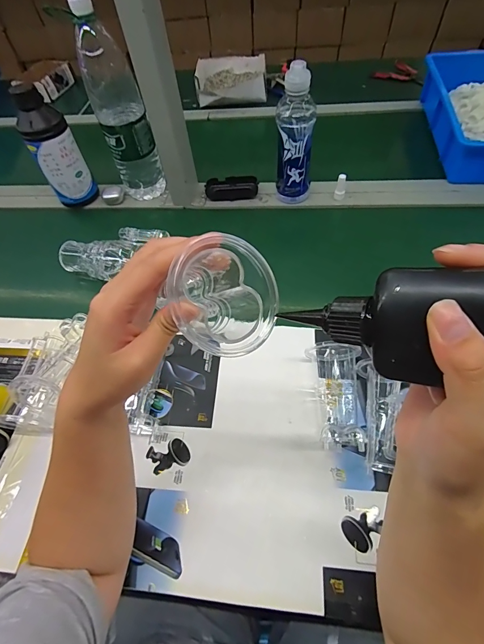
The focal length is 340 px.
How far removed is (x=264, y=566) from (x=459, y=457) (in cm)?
30.0

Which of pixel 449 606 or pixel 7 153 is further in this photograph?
pixel 7 153

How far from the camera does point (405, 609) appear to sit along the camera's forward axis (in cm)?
26.0

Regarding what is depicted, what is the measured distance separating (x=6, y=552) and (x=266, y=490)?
1.020ft

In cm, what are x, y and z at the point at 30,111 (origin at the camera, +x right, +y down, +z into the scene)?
(-37.6, -37.4, 60.5)

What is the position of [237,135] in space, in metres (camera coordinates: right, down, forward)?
(-0.013, -0.557, 1.016)

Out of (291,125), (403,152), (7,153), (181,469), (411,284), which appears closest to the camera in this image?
(411,284)

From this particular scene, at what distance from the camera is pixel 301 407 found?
1.487 ft

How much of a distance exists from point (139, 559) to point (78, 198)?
671 mm

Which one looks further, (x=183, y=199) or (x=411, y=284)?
(x=183, y=199)

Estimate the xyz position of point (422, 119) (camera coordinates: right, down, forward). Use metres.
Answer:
(0.478, -0.538, 0.902)

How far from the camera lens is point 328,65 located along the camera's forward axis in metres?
1.060

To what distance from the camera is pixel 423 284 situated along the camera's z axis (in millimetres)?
153

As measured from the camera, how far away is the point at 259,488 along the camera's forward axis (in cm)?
40.6

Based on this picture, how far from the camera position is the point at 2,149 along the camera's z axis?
1.174 m

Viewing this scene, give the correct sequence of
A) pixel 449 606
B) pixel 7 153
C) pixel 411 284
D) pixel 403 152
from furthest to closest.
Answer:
pixel 7 153 > pixel 403 152 > pixel 449 606 > pixel 411 284

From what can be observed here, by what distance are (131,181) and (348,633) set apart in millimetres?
873

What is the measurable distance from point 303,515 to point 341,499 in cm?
4.8

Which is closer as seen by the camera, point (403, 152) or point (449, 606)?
point (449, 606)

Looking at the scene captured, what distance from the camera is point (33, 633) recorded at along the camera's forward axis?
240mm

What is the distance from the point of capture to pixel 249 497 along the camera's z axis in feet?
1.314

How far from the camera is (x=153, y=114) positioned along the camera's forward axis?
0.567 metres

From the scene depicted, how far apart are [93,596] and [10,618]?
2.44 inches
